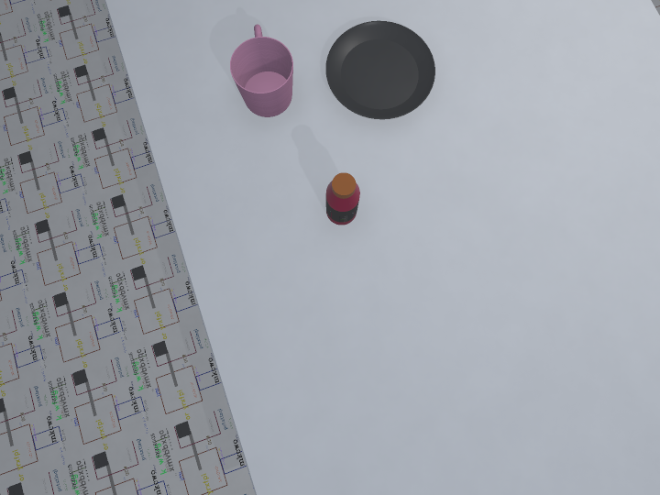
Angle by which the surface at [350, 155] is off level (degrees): 0
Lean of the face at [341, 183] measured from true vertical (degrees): 90
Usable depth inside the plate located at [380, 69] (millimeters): 13
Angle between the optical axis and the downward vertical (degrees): 13
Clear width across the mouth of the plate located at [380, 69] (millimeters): 163
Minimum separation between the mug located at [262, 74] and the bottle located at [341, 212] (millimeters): 149
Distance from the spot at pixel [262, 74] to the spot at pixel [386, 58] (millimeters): 192
